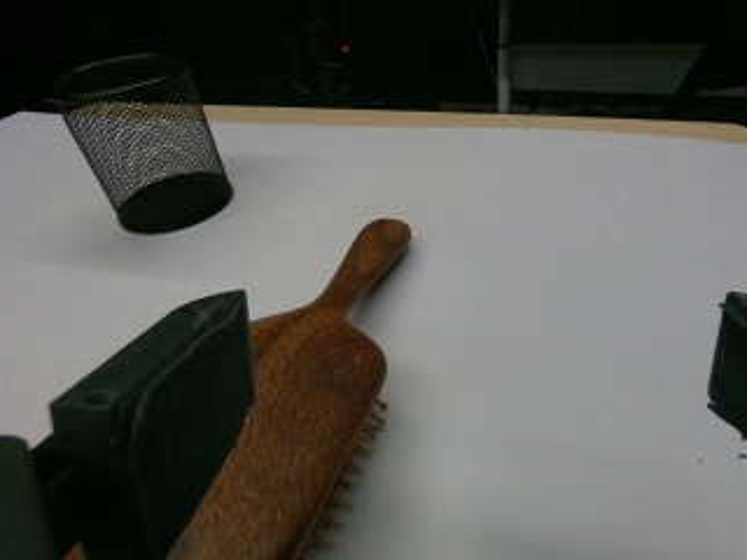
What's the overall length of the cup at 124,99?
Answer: 0.126 metres
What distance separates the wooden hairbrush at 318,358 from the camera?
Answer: 0.191 metres
